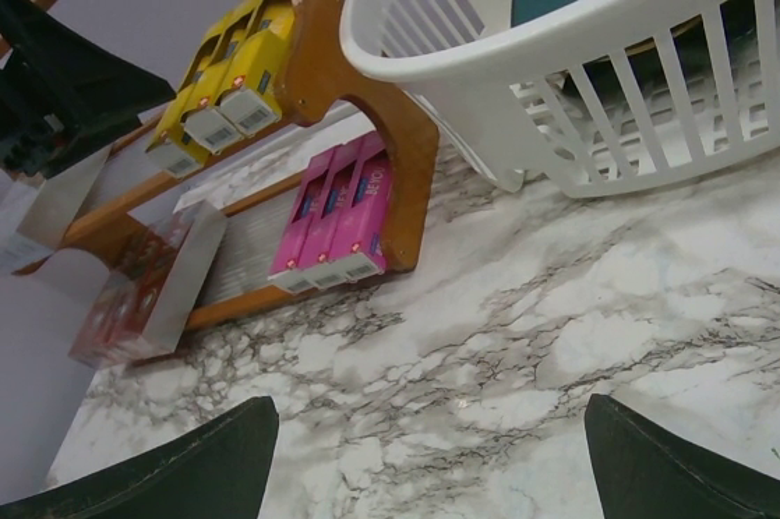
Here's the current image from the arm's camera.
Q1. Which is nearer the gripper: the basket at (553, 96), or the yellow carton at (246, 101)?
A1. basket

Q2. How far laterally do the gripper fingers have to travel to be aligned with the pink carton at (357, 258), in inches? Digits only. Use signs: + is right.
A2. -2.7

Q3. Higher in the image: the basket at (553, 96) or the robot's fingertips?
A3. the basket at (553, 96)

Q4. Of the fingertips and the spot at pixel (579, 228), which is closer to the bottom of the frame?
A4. the fingertips

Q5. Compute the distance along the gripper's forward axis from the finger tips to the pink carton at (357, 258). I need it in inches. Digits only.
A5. 10.1

